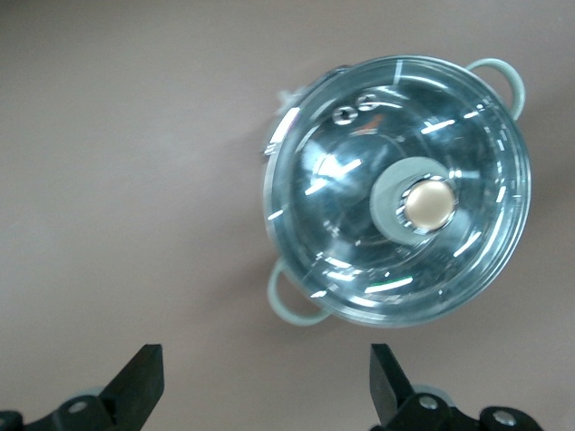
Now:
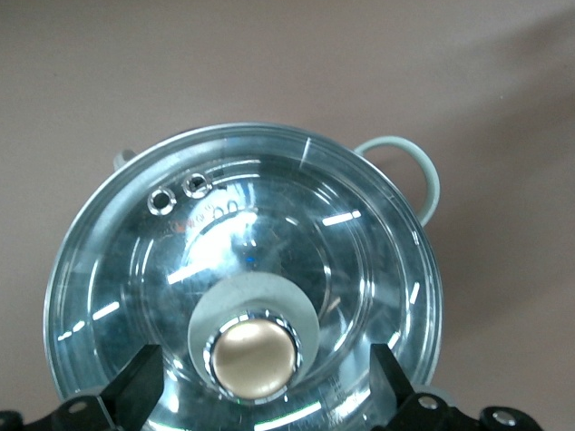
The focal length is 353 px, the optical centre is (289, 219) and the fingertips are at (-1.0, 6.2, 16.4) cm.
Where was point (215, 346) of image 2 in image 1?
[405, 201]
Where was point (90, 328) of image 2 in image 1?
[293, 208]
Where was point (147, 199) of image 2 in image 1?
[332, 114]
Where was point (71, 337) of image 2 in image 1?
[282, 214]
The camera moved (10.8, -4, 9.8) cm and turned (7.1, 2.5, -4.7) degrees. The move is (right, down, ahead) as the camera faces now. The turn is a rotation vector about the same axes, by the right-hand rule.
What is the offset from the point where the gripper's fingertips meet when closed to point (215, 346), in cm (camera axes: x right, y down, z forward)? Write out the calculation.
Match in image 1: (405, 201)
Lens distortion: small
With the camera's turn undone = (405, 201) rotated by (-7.1, -2.5, 4.7) degrees = (388, 254)
Parallax in x = 388 - 215 = 173 px
Pixels from centre = 388 - 289 = 99 px
Depth = (focal length * move right - pixels from centre * move ahead) / parallax = (353 * 10.8 - 99 * 9.8) / 173 = (3812.4 - 970.2) / 173 = 2842.2 / 173 = 16.4 cm
Right of the camera = (x - centre x) * depth / focal length = (215 - 289) * 16.4 / 353 = -3.4 cm
Down from the camera = (y - centre y) * depth / focal length = (346 - 219) * 16.4 / 353 = 5.9 cm
From the fingertips = (right, down, depth) - fingertips = (-3.4, 5.9, 16.4) - (-1.0, 6.2, 16.4) = (-2.4, -0.3, 0.0) cm
Between the fingers? maybe
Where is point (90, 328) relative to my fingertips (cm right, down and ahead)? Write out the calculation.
Match in image 1: (293, 208)
Lens distortion: small
With the camera's turn undone = (293, 208) rotated by (-7.1, -2.5, 4.7) degrees = (277, 252)
Parallax in x = 277 - 90 = 187 px
Pixels from centre = 277 - 289 = -12 px
Depth = (focal length * move right - pixels from centre * move ahead) / parallax = (353 * 10.8 - (-12) * 9.8) / 187 = (3812.4 - (-117.6)) / 187 = 3930 / 187 = 21.0 cm
Right of the camera ~ -12.0 cm
Down from the camera ~ 6.6 cm
From the fingertips = (right, down, depth) - fingertips = (-12.0, 6.6, 21.0) - (-1.0, 6.2, 16.4) = (-11.0, 0.4, 4.6) cm
Between the fingers? no
